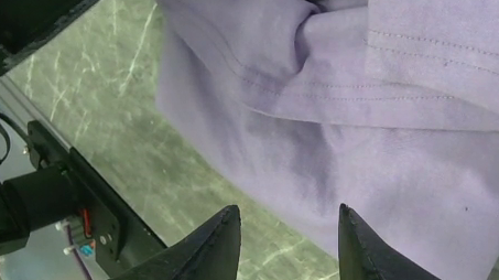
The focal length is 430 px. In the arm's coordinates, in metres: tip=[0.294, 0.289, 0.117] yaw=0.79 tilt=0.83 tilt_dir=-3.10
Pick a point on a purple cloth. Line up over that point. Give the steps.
Purple cloth: at (393, 58)
Going straight down, the gripper lands at: (391, 159)
Offset right in the picture ≈ 0.002 m
Offset up in the picture ≈ 0.047 m
Picture right, in the arm's axes = (cos(yaw), sin(yaw)) = (cos(0.79), sin(0.79)) = (0.704, 0.710)
Picture up, in the arm's axes = (-sin(yaw), cos(yaw)) = (-0.710, 0.704)
Move = offset right × picture right + offset up × picture up = 0.002 × (0.704, 0.710) + 0.047 × (-0.710, 0.704) = (-0.032, 0.035) m
Target = tip + move = (0.294, 0.289) + (-0.032, 0.035) = (0.262, 0.324) m
Length of the move = √((-0.032)² + 0.035²) = 0.047 m
Lined up to begin with (within 0.02 m)? 0.047 ≥ 0.02, so no
